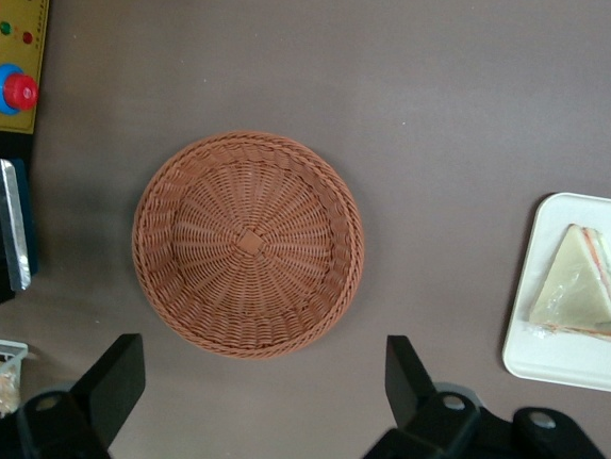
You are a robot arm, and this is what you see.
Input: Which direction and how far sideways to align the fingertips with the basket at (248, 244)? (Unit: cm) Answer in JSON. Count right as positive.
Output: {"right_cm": -5.3}
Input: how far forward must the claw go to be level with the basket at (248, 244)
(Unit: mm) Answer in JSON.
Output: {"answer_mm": 388}
